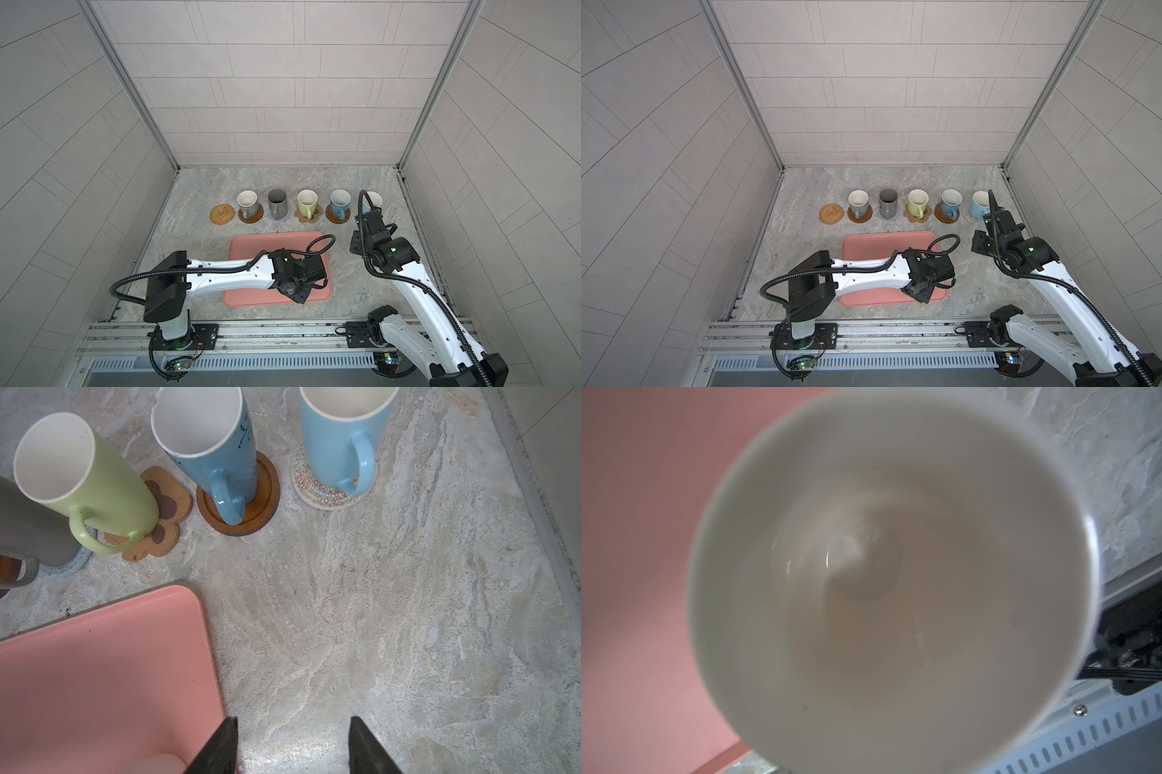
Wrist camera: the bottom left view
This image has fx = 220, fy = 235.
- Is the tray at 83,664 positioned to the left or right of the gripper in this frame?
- left
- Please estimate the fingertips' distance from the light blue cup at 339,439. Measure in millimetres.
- around 210 millimetres
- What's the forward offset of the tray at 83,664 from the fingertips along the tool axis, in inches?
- around 6.7 inches
